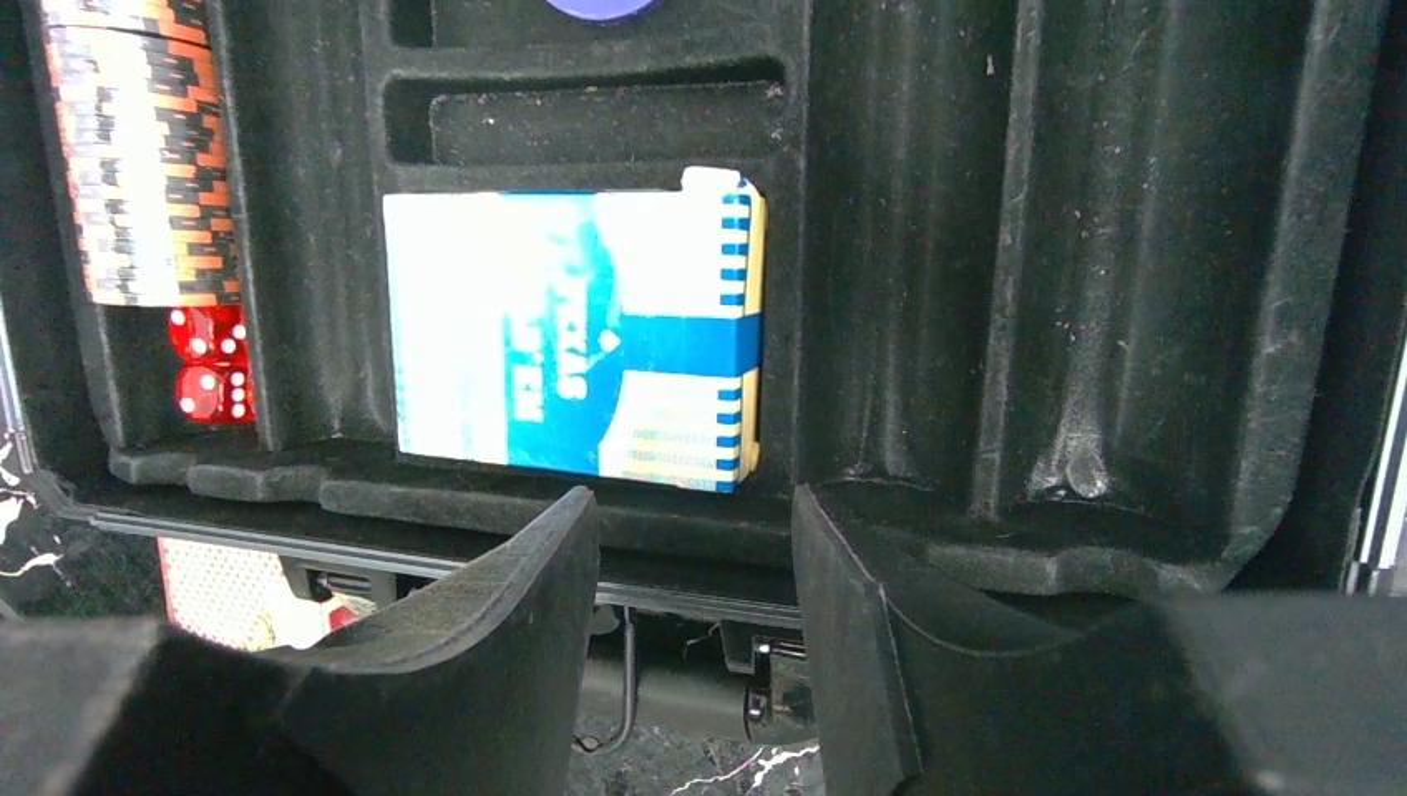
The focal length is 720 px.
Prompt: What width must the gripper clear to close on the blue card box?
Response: Approximately 0.065 meters.

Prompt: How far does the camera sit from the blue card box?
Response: Depth: 0.168 meters.

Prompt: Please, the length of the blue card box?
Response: Looks like 0.092 meters.

